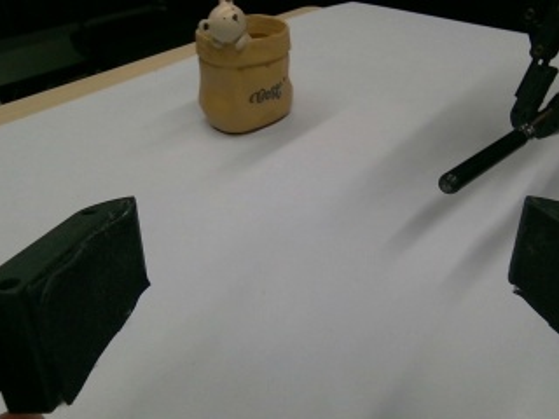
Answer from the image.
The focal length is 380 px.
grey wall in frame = Nope
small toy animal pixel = (x=224, y=21)
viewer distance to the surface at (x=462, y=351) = 177 millimeters
